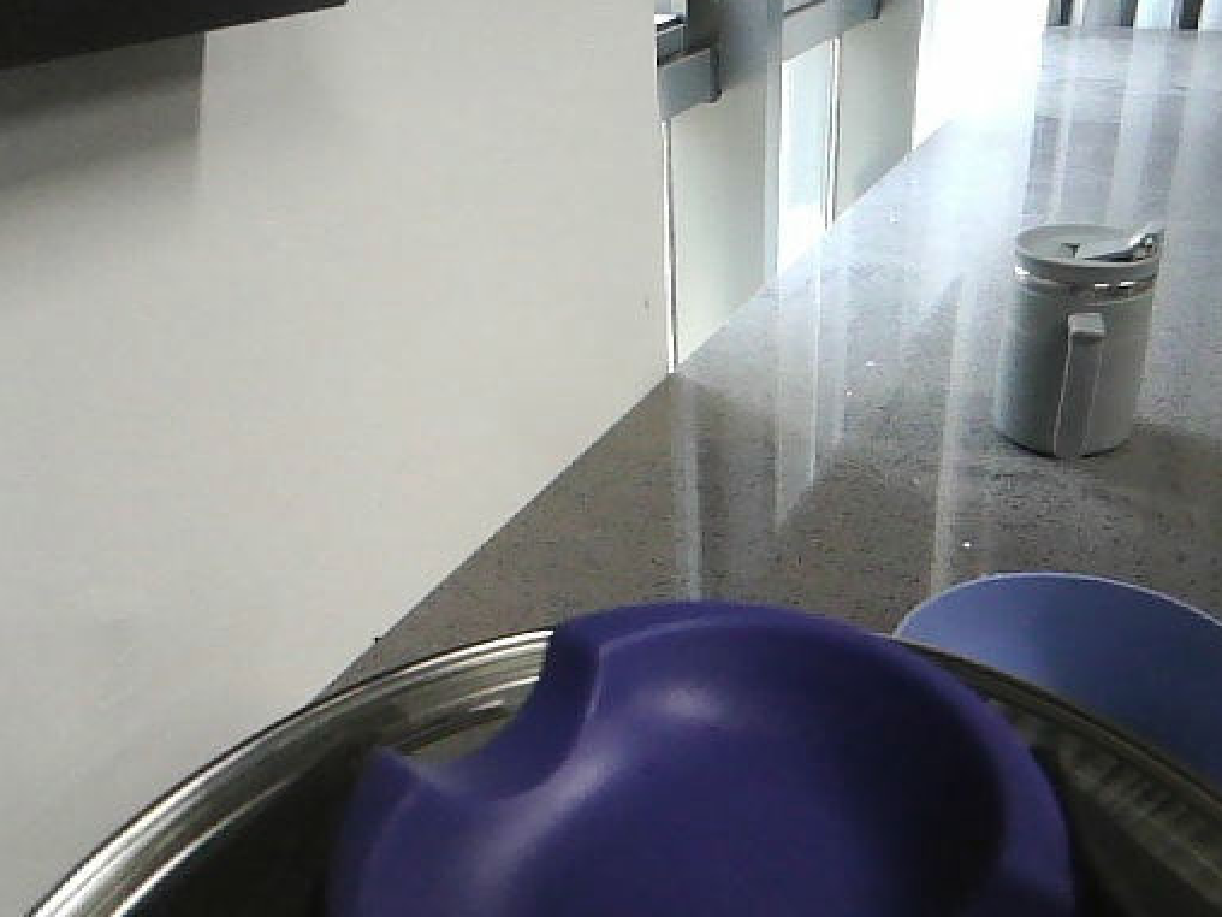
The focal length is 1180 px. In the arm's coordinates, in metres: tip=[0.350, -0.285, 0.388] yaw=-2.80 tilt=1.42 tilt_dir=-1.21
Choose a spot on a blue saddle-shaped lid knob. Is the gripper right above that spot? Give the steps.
Blue saddle-shaped lid knob: pixel (751, 867)
Going straight down, the gripper lands at: (687, 821)
Gap right in the image ≈ 0.006 m
Gap up in the image ≈ -0.016 m
Image right, in the arm's axes = (cos(yaw), sin(yaw)) = (cos(-2.80), sin(-2.80)) = (-0.942, -0.335)
Image up, in the arm's axes = (-sin(yaw), cos(yaw)) = (0.335, -0.942)
Move = gap right × image right + gap up × image up = 0.006 × (-0.942, -0.335) + (-0.016) × (0.335, -0.942) = (-0.011, 0.013) m
Target = tip + move = (0.350, -0.285) + (-0.011, 0.013) = (0.339, -0.272) m
Length of the move = √((-0.011)² + 0.013²) = 0.017 m
Lined up (within 0.02 m)? 0.017 < 0.02, so yes
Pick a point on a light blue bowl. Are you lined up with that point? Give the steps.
Light blue bowl: pixel (1131, 653)
Going straight down, the gripper lands at: (687, 821)
Gap right in the image ≈ 0.175 m
Gap up in the image ≈ 0.319 m
Image right, in the arm's axes = (cos(yaw), sin(yaw)) = (cos(-2.80), sin(-2.80)) = (-0.942, -0.335)
Image up, in the arm's axes = (-sin(yaw), cos(yaw)) = (0.335, -0.942)
Move = gap right × image right + gap up × image up = 0.175 × (-0.942, -0.335) + 0.319 × (0.335, -0.942) = (-0.058, -0.359) m
Target = tip + move = (0.350, -0.285) + (-0.058, -0.359) = (0.292, -0.644) m
Length of the move = √((-0.058)² + (-0.359)²) = 0.364 m
Lined up (within 0.02 m)? 0.364 ≥ 0.02, so no
